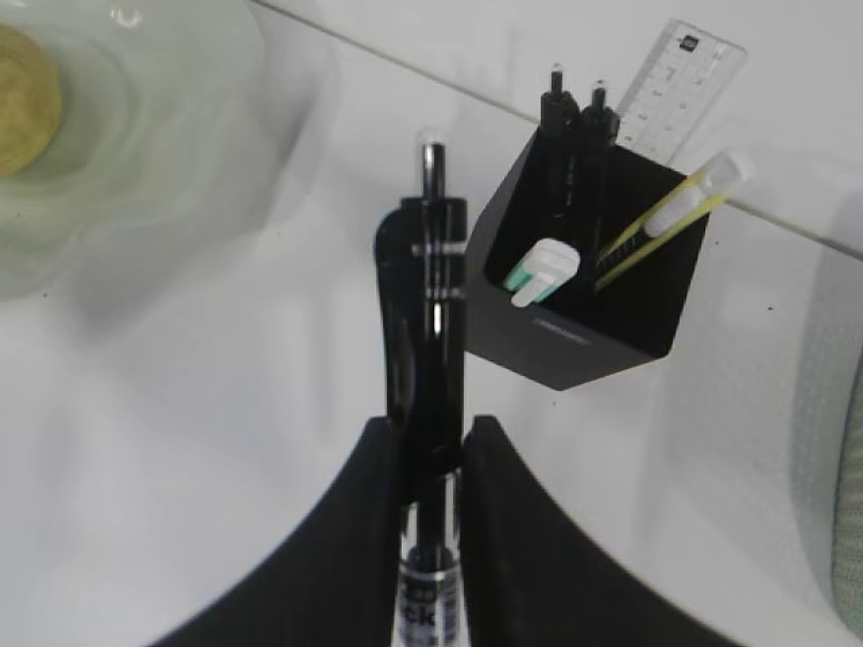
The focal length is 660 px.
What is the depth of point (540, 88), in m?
0.37
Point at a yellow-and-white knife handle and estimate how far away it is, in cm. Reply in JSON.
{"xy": [670, 214], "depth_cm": 25.6}
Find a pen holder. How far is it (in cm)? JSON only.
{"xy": [580, 289], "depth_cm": 24.3}
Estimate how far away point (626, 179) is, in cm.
26.1
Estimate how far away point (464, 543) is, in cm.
11.0
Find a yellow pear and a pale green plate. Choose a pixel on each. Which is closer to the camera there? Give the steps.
Yellow pear: at (24, 120), depth ≈ 28.6 cm
Pale green plate: at (163, 121), depth ≈ 33.2 cm
Compare the depths: 28.6 < 33.2
Answer: yellow pear
